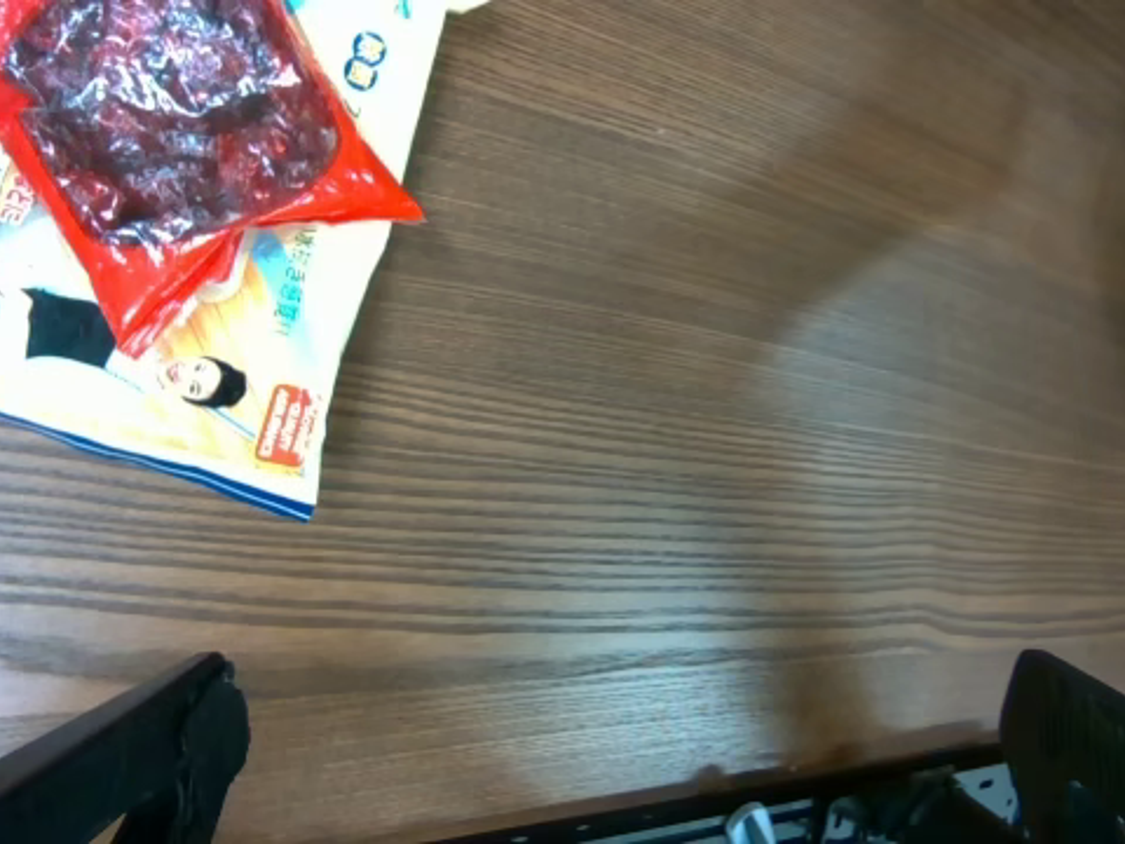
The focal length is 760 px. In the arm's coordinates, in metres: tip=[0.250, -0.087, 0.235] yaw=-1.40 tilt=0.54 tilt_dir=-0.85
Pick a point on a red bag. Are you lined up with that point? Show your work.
Red bag: at (162, 109)
Where the gripper would land: (343, 403)
Error right in the image ~ -0.053 m
Error up in the image ~ 0.099 m
Image right, in the arm's axes = (cos(yaw), sin(yaw)) = (cos(-1.40), sin(-1.40)) = (0.170, -0.985)
Image up, in the arm's axes = (-sin(yaw), cos(yaw)) = (0.985, 0.170)
Move = error right * image right + error up * image up = -0.053 * (0.170, -0.985) + 0.099 * (0.985, 0.170) = (0.089, 0.069) m
Target = tip + move = (0.250, -0.087) + (0.089, 0.069) = (0.339, -0.018) m
Length of the move = sqrt(0.089**2 + 0.069**2) = 0.113 m
Lined up (within 0.02 m)? 0.113 >= 0.02, so no
